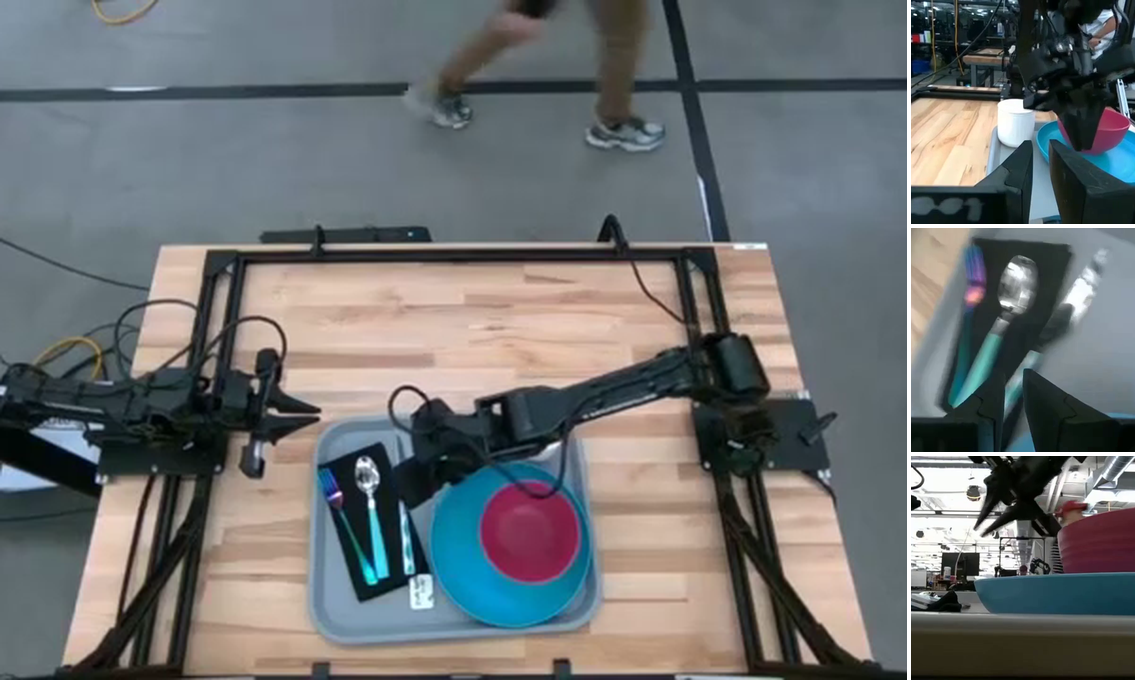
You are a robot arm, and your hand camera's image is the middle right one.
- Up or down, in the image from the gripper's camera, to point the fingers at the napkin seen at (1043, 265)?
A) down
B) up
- B) up
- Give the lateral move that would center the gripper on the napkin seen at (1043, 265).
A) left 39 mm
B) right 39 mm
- B) right 39 mm
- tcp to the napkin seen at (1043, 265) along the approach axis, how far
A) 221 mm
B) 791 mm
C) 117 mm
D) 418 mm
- C) 117 mm
